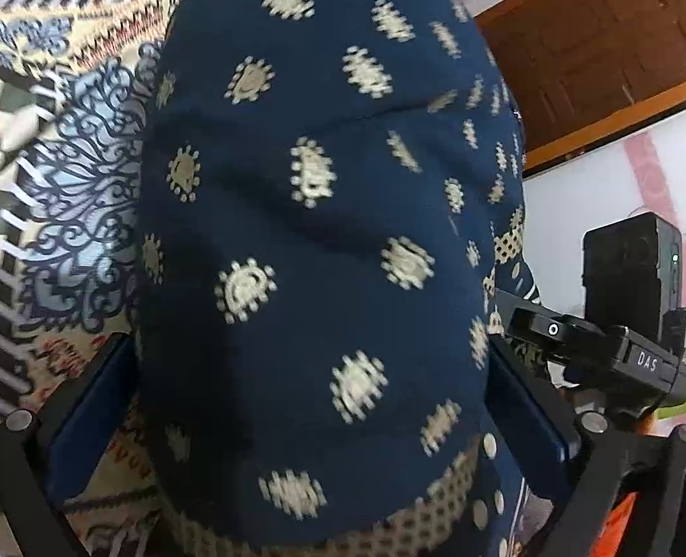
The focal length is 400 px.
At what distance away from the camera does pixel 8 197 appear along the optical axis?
85 millimetres

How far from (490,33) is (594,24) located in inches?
21.89

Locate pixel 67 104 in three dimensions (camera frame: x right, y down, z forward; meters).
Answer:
(-0.094, -0.057, 0.101)

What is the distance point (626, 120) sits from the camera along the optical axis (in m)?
0.83

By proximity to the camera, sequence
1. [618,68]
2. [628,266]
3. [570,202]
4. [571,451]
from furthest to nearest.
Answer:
[618,68]
[570,202]
[628,266]
[571,451]

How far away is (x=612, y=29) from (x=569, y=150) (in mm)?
917

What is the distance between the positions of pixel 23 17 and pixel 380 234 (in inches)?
6.75

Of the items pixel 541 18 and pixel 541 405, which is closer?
pixel 541 405

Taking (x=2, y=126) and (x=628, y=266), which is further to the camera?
(x=628, y=266)

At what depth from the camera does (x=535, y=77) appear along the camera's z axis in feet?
4.91

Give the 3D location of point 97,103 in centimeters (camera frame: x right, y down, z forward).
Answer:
(-8.6, -6.0, 10.9)

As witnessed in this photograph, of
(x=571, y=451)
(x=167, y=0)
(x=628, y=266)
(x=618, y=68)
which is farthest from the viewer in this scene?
(x=618, y=68)

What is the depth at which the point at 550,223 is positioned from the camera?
111.3 cm

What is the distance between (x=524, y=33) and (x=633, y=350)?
1.93 metres

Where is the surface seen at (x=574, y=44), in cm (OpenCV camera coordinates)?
(109.8, -100.4, 133.0)

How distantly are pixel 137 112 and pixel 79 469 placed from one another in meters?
0.12

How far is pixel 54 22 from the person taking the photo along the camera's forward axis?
102 mm

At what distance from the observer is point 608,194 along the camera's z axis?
959 mm

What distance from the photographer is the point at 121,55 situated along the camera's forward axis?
0.12m

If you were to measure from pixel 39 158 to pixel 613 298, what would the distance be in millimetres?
305

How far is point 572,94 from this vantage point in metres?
1.40

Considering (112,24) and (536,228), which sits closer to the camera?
(112,24)

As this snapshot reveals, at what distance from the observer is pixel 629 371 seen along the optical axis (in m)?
0.14
